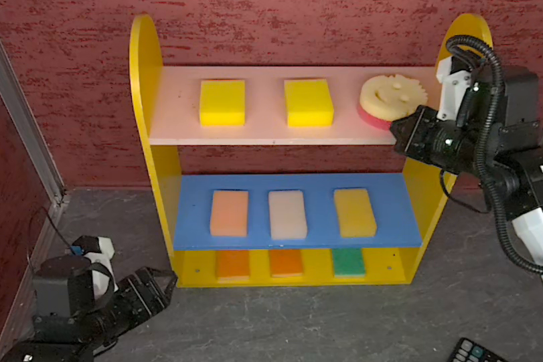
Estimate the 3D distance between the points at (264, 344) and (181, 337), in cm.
17.0
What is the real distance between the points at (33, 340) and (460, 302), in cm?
83.2
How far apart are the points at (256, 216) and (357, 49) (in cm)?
38.9
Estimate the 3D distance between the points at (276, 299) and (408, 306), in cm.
28.2
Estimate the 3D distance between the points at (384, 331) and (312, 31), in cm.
61.3
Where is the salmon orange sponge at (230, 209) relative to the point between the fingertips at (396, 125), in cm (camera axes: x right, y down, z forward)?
-26.6, 11.2, 24.8
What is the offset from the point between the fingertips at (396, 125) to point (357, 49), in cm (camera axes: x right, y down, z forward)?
-1.3, -20.7, 24.3
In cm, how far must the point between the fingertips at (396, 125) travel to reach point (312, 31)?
33.0
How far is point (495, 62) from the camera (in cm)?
48.4
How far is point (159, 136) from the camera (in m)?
0.741
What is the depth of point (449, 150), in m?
0.595
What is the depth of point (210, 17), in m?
0.917
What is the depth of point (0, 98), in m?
1.026
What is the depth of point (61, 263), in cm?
57.5
